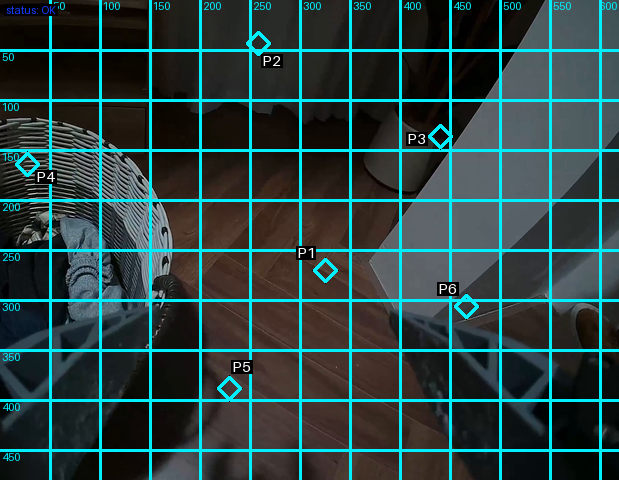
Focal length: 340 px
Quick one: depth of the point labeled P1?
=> 80.6 centimeters.
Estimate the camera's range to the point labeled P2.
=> 99.8 centimeters.
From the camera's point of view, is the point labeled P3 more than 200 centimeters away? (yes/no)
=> No.
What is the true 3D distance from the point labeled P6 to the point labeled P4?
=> 83.8 centimeters.
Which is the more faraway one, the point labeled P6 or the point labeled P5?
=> The point labeled P6.
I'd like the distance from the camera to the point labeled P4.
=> 39.4 centimeters.
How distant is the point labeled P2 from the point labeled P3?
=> 62.9 centimeters.
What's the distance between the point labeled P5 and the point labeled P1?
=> 34.8 centimeters.
